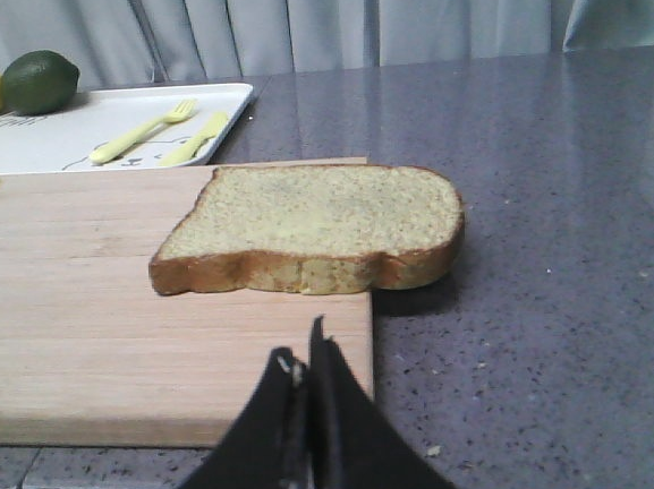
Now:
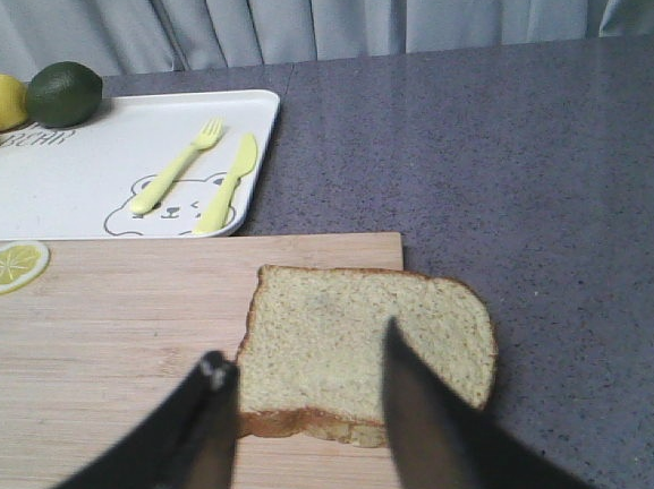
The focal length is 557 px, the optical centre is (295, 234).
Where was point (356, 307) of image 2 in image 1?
[314, 187]
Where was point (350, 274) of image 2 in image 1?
[310, 168]
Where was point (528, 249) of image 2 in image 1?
[498, 174]
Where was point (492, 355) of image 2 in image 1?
[457, 212]
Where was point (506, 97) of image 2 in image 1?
[475, 87]
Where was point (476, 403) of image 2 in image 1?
[438, 242]
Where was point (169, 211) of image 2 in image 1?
[130, 161]
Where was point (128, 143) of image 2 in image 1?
[98, 121]
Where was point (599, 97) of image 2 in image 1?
[564, 84]
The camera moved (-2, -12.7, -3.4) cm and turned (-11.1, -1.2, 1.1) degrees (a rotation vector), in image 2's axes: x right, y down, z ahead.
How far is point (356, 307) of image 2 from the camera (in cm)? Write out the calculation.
Same point in image 1: (314, 187)
Lens distortion: small
Without the rotation = (314, 187) rotated by (11.1, 1.2, -1.1) degrees = (325, 75)
Disparity in y = 75 - 307 = -232 px
Pixels from centre = 75 - 234 = -159 px
Depth = (focal length × move down - pixels from centre × move ahead) / disparity = (557 × (-12.7) - (-159) × (-3.4)) / (-232) = (-7073.9 - 540.6) / (-232) = -7614.5 / (-232) = 32.8 cm
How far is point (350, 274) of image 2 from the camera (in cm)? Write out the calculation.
Same point in image 1: (310, 168)
Lens distortion: small
Without the rotation = (310, 168) rotated by (11.1, 1.2, -1.1) degrees = (320, 54)
Disparity in y = 54 - 274 = -220 px
Pixels from centre = 54 - 234 = -180 px
Depth = (focal length × move down - pixels from centre × move ahead) / disparity = (557 × (-12.7) - (-180) × (-3.4)) / (-220) = (-7073.9 - 612) / (-220) = -7685.9 / (-220) = 34.9 cm
